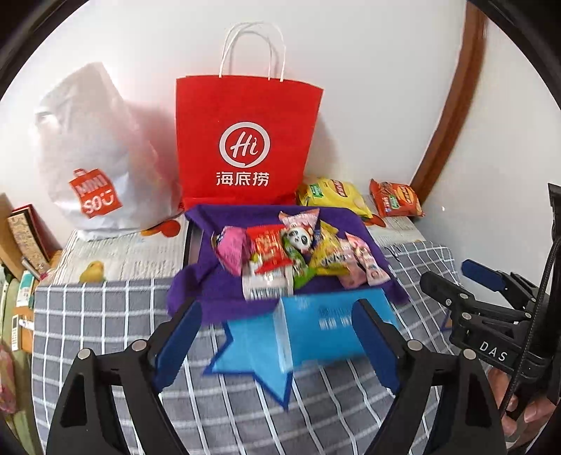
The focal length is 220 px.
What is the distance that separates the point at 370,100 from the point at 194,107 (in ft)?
1.29

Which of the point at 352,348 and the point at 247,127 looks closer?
the point at 352,348

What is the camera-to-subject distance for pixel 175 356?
0.07m

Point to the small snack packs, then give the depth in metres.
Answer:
[298, 258], 0.327 metres

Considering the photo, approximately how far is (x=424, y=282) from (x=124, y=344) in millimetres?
346

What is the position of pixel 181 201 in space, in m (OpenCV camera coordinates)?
(-0.201, -0.087, 0.417)

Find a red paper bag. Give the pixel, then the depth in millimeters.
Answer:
[245,140], 324 millimeters

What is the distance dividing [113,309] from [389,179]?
747 mm

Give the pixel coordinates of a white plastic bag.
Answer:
[95, 154]

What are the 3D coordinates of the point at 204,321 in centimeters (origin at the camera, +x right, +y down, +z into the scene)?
(-9.3, 10.0, 25.3)

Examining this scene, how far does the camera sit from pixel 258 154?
1.137 feet

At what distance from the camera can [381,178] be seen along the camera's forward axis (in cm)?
58.2

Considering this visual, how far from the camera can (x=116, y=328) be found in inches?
8.77

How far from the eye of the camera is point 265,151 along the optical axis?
0.35 m

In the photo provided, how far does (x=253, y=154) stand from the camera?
13.63 inches

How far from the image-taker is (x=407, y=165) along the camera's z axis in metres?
0.56

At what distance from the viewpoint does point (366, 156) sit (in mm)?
517

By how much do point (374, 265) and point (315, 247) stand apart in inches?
4.29

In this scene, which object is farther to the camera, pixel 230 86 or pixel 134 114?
pixel 134 114

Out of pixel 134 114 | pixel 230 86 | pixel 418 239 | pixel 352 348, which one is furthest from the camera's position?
pixel 418 239
